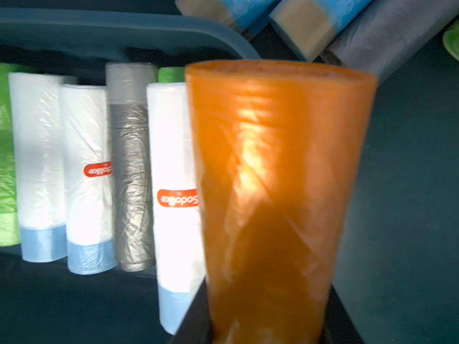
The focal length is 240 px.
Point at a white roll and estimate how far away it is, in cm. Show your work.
Location: (82, 99)
Edges: (82, 85), (92, 273)
Span in pixels = sqrt((92 - 82)^2 + (273 - 85)^2) = 188 px
Physical span ≈ 14.4 cm
Depth = focal length * physical span / span in pixels = 240 * 14.4 / 188 = 18.4 cm
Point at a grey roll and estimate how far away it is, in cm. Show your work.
Location: (129, 77)
Edges: (131, 63), (131, 271)
Span in pixels = 271 - 63 = 208 px
Physical span ≈ 15.6 cm
Depth = focal length * physical span / span in pixels = 240 * 15.6 / 208 = 18.0 cm
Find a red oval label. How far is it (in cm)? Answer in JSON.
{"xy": [170, 198], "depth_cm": 14.2}
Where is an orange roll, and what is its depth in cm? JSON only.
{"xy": [280, 117], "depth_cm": 5.1}
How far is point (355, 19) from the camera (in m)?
0.17
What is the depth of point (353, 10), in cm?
16.4
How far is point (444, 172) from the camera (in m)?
0.21
